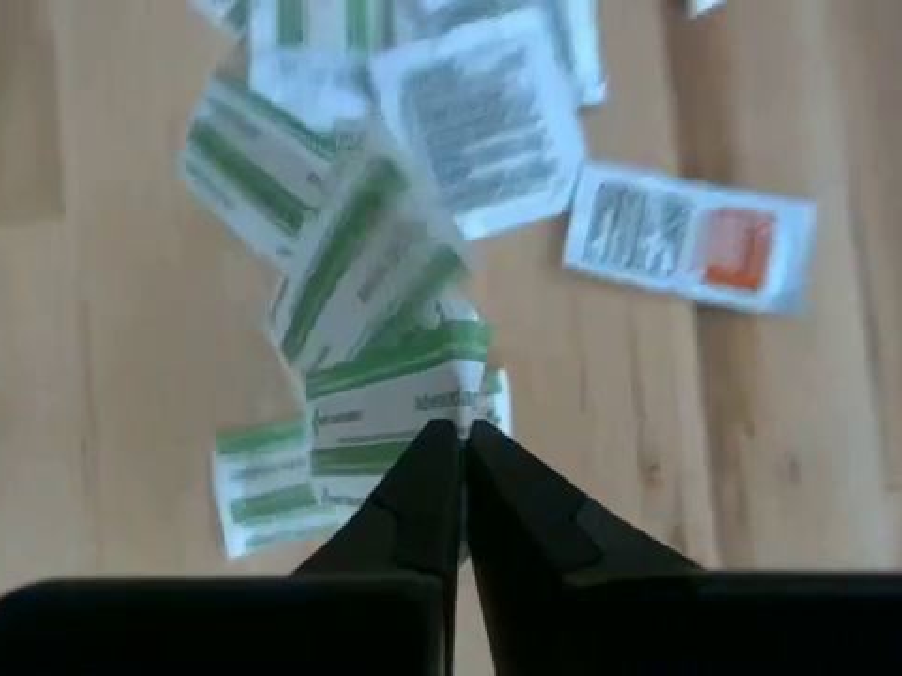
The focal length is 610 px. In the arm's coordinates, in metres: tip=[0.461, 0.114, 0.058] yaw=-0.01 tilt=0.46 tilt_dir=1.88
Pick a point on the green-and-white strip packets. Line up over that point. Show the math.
Green-and-white strip packets: pixel (406, 391)
Where the gripper would land: (478, 420)
Error right in the image ≈ -0.012 m
Error up in the image ≈ 0.009 m
Image right, in the arm's axes = (cos(yaw), sin(yaw)) = (cos(-0.01), sin(-0.01)) = (1.000, -0.010)
Image up, in the arm's axes = (-sin(yaw), cos(yaw)) = (0.010, 1.000)
Move = error right · image right + error up · image up = -0.012 · (1.000, -0.010) + 0.009 · (0.010, 1.000) = (-0.012, 0.009) m
Goal = tip + move = (0.461, 0.114) + (-0.012, 0.009) = (0.449, 0.123) m
Length of the move = √((-0.012)² + 0.009²) = 0.015 m
Lined up before moving (within 0.02 m)? 0.015 < 0.02, so yes
